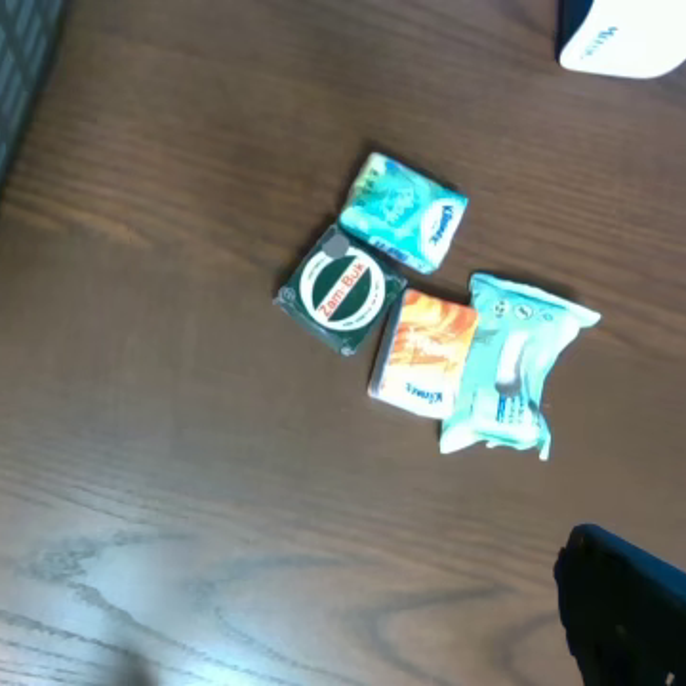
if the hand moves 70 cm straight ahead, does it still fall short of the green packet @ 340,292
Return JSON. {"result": false}
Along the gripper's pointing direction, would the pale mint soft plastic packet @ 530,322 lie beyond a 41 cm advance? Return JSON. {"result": false}
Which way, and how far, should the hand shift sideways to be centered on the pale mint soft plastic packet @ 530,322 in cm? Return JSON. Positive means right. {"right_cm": 17.9}
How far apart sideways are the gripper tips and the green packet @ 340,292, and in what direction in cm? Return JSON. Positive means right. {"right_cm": 5.6}
